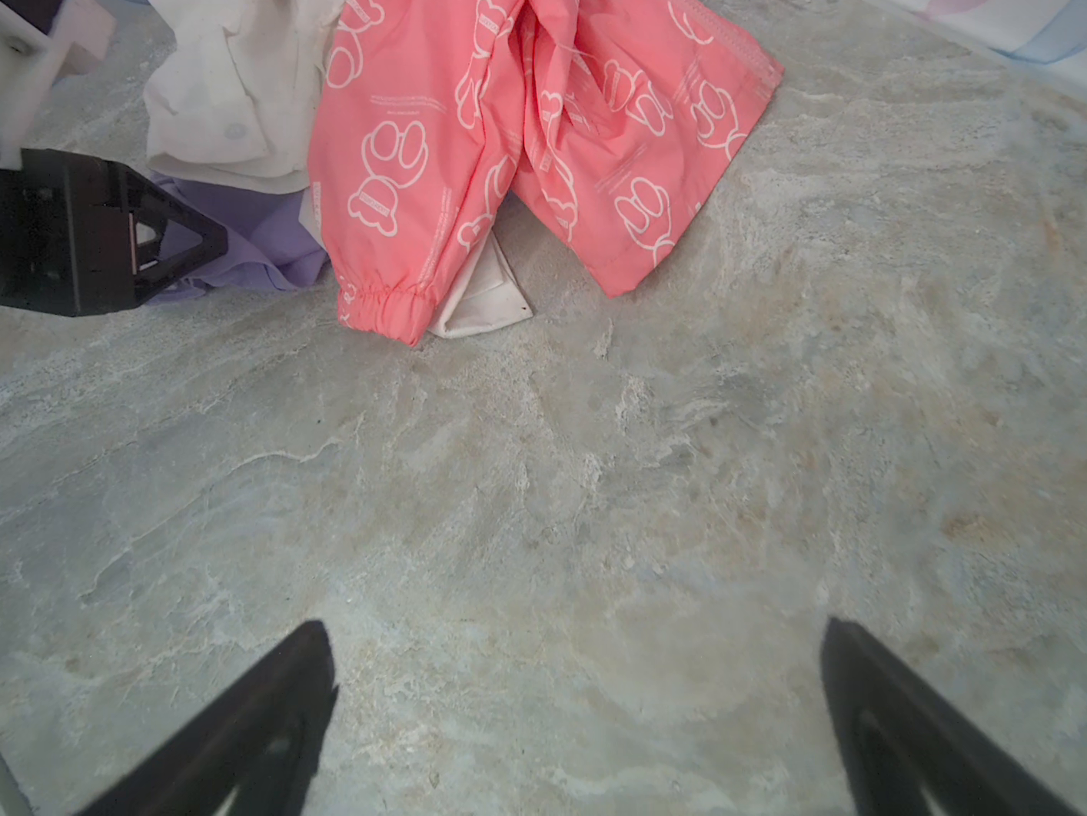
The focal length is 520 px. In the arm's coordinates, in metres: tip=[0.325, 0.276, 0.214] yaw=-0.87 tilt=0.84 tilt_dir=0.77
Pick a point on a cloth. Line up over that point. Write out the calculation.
Cloth: at (559, 80)
Going straight down, the gripper lands at: (604, 595)
Gap right in the picture ≈ -0.017 m
Gap up in the picture ≈ 0.242 m
Picture right, in the arm's axes = (cos(yaw), sin(yaw)) = (cos(-0.87), sin(-0.87)) = (0.645, -0.764)
Picture up, in the arm's axes = (-sin(yaw), cos(yaw)) = (0.764, 0.645)
Move = gap right × picture right + gap up × picture up = -0.017 × (0.645, -0.764) + 0.242 × (0.764, 0.645) = (0.174, 0.169) m
Goal = tip + move = (0.325, 0.276) + (0.174, 0.169) = (0.499, 0.445) m
Distance to move = √(0.174² + 0.169²) = 0.243 m
Lined up already (within 0.02 m)? 0.243 ≥ 0.02, so no
